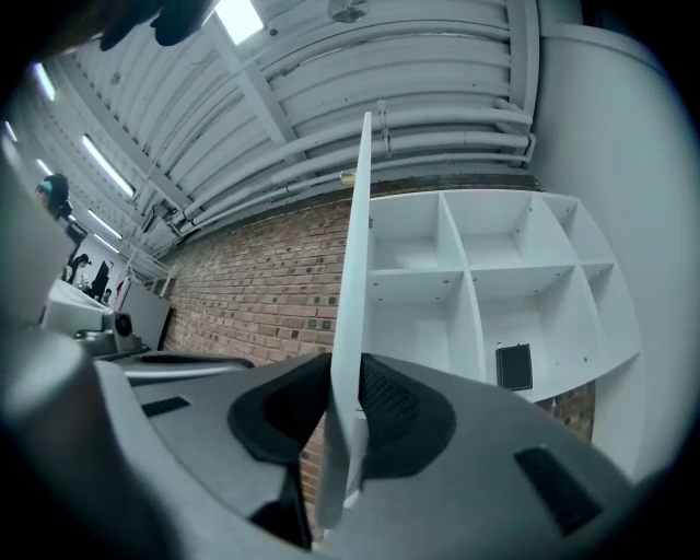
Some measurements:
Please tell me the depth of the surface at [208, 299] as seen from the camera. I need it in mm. approx. 1101 mm
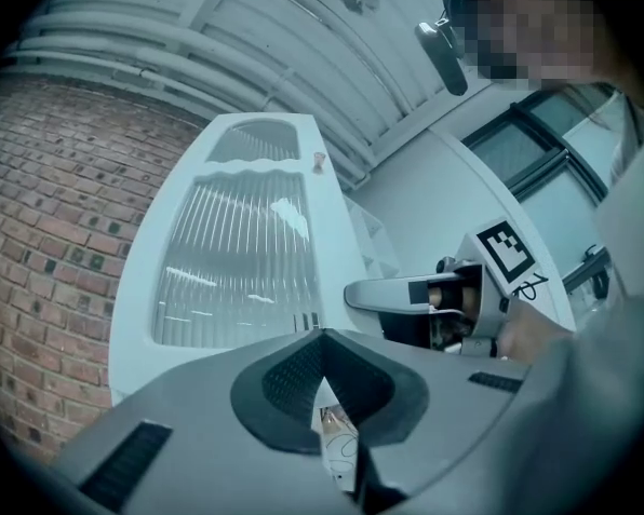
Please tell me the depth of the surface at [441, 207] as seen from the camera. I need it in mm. approx. 993 mm
